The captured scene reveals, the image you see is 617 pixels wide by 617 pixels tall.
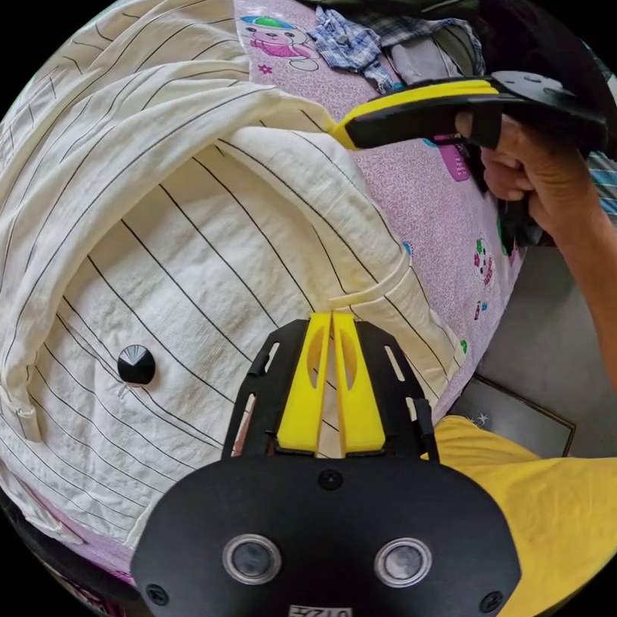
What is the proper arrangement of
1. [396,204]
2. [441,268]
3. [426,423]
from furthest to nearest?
[441,268]
[396,204]
[426,423]

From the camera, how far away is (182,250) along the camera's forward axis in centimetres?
11.4

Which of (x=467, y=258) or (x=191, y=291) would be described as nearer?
(x=191, y=291)

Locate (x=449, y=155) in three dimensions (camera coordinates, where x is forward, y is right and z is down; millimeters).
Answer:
(246, 226, -258)

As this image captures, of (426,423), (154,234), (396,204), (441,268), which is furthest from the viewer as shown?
(441,268)

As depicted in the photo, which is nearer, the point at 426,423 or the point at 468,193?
the point at 426,423

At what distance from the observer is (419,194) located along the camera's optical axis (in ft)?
0.71

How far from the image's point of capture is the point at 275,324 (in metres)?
0.14

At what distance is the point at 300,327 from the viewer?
10.9cm

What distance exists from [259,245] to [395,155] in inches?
7.70

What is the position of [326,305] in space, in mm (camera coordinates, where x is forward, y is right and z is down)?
(164, 14, -3)

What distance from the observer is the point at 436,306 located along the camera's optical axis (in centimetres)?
25.1

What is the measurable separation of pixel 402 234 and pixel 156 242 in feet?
0.72

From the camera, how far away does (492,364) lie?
6.382 ft

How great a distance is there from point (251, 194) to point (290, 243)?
0.04 m

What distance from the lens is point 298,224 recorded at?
0.14 meters

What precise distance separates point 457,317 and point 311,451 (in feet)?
1.07

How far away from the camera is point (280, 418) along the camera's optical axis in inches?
2.64

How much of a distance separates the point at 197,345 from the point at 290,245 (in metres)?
0.09

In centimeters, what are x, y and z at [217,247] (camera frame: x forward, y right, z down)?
(12.4, -5.7, -3.9)

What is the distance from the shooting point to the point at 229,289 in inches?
5.02

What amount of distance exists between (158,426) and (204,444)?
0.04 metres
